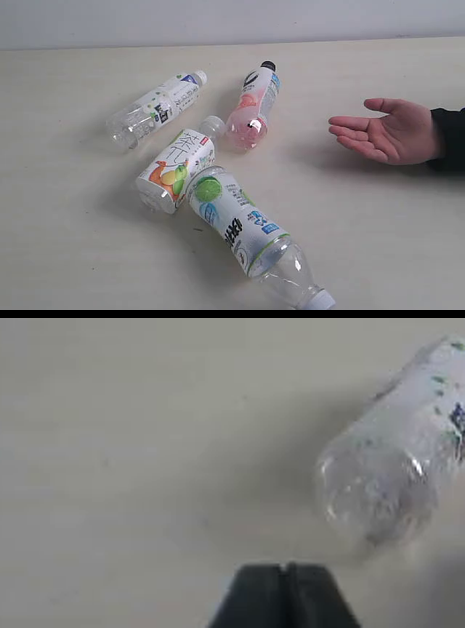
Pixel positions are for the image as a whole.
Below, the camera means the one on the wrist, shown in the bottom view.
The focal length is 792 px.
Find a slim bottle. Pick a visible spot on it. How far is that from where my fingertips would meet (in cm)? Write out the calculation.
Where the fingertips would meet: at (294, 623), depth: about 12.0 cm
Slim bottle: at (414, 440), depth: about 40.6 cm
Forward = object depth - fingertip depth = 40.6 - 12.0 = 28.6 cm
Right of the fingertips: about 6.5 cm
Down from the fingertips: about -1.7 cm
Distance = sqrt(forward^2 + right^2 + down^2) = sqrt(28.6^2 + 6.5^2 + (-1.7)^2) = 29.4 cm
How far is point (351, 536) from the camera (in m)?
0.43
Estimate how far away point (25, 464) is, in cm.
46.0
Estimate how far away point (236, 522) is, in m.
0.43
